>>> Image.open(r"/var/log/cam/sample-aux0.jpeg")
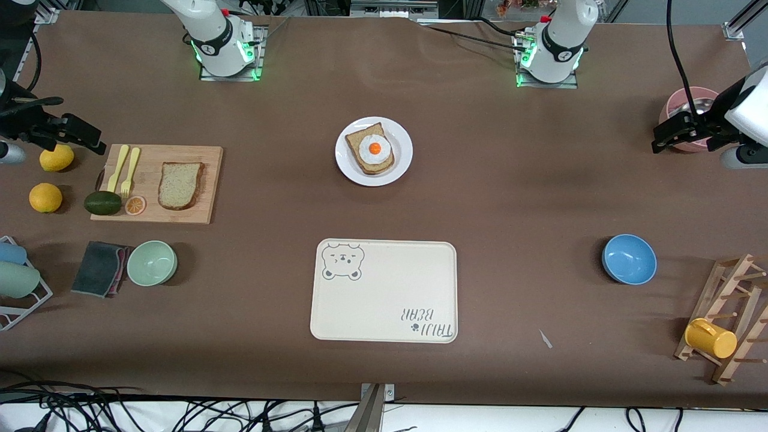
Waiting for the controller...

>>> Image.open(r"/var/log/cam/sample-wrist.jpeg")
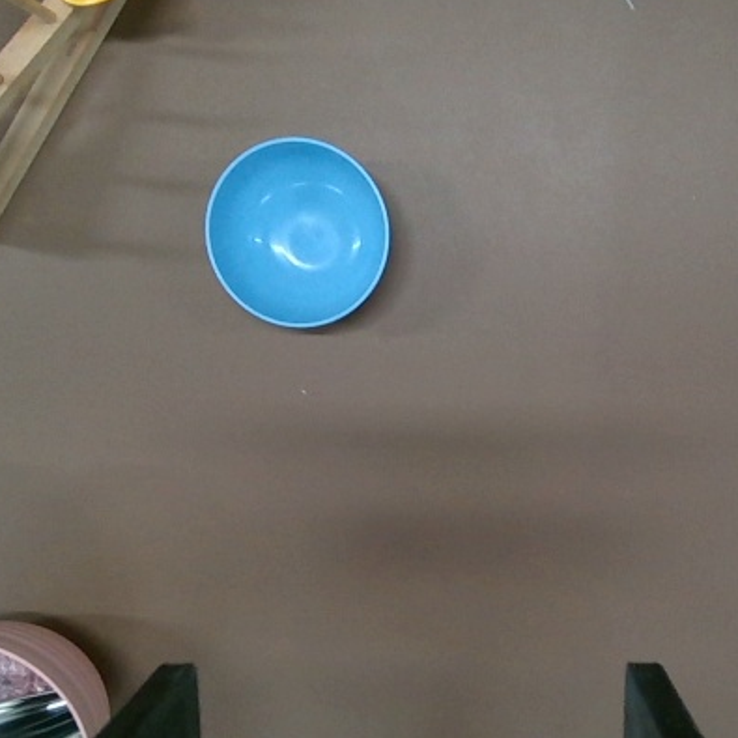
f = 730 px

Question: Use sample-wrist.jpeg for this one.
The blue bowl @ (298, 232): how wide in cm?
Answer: 13.5

